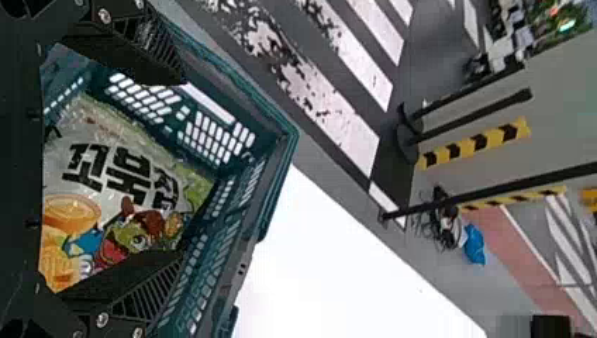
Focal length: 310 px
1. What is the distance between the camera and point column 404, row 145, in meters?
about 2.41 meters
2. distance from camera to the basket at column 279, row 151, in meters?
about 0.31 meters
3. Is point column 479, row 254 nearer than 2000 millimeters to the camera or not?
no
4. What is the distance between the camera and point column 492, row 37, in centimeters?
about 754 centimeters
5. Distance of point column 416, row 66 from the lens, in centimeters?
about 325 centimeters
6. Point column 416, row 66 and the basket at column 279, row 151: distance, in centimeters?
about 337 centimeters
